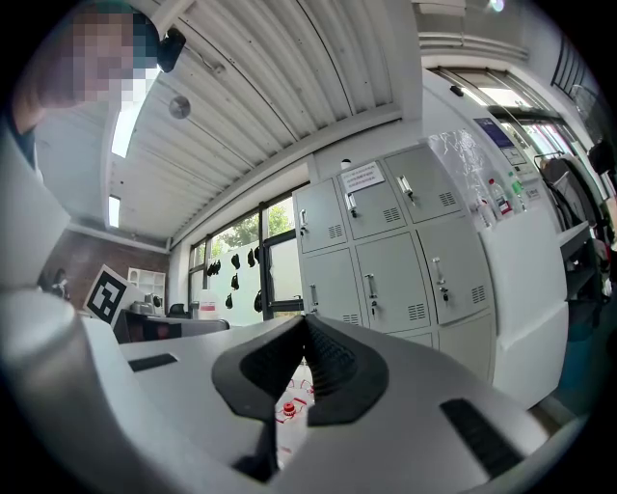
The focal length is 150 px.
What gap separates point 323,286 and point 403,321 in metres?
0.406

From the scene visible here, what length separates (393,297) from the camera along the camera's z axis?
1.832 feet

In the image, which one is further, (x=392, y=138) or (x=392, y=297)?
(x=392, y=138)

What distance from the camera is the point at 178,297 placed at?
8.232 ft

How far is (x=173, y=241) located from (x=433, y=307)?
486.8 centimetres

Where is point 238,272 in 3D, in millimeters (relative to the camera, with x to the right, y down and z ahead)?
(-1083, 440, 2105)

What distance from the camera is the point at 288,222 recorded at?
1886 millimetres

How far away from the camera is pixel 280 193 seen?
202.0 cm

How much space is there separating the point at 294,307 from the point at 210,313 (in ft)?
3.263

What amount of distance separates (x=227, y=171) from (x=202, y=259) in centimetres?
198.4

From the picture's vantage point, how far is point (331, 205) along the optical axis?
0.798 metres

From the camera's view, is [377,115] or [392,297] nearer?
[392,297]

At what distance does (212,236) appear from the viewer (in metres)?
2.757

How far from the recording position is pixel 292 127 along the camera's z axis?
144.2cm

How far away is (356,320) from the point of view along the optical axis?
0.606 metres

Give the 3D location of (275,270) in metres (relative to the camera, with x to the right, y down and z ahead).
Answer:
(-0.419, 0.334, 1.790)

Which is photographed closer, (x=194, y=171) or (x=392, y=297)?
(x=392, y=297)

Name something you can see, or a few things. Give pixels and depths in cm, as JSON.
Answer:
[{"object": "lockers", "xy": [386, 256], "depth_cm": 61.3}]
